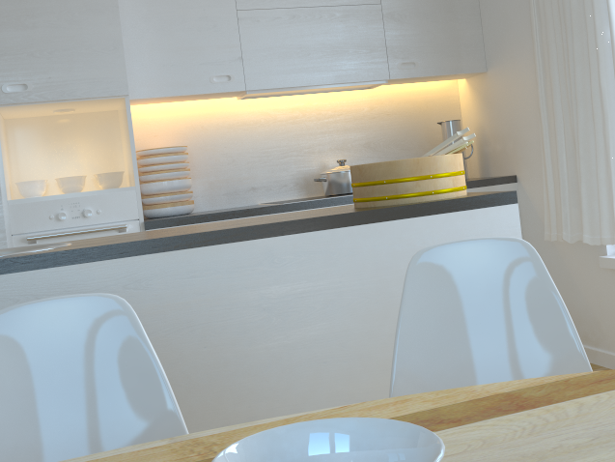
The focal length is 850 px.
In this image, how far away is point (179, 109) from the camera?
4.71 metres

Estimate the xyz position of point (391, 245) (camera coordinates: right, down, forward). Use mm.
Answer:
(248, 41, 2510)

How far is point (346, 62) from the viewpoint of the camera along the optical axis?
14.9 ft

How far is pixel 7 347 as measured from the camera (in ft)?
5.14

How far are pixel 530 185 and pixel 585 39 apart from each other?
1.00 meters

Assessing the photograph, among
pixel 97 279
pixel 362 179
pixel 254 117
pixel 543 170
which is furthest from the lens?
pixel 254 117

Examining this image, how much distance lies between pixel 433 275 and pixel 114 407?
25.9 inches

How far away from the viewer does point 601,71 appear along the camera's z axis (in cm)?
359

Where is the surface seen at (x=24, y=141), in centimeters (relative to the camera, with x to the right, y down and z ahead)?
(-145, -46, 450)

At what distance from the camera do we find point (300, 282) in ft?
8.00

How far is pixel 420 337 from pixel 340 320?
78 centimetres

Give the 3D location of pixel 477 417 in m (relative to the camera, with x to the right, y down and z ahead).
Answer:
(0.22, 0.24, 1.12)

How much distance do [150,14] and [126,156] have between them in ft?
2.34

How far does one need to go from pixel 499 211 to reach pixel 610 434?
1.67 meters

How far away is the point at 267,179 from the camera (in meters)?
4.85

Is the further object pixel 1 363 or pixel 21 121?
pixel 21 121

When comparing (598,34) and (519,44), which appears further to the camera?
(519,44)

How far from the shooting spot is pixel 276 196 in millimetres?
4868

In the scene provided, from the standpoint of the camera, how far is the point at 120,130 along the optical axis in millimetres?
4614

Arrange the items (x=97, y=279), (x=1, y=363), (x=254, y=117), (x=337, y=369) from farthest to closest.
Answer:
(x=254, y=117), (x=337, y=369), (x=97, y=279), (x=1, y=363)

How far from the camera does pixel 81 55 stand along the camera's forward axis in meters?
3.99

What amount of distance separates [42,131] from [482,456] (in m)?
3.95

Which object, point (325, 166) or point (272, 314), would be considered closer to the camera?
point (272, 314)
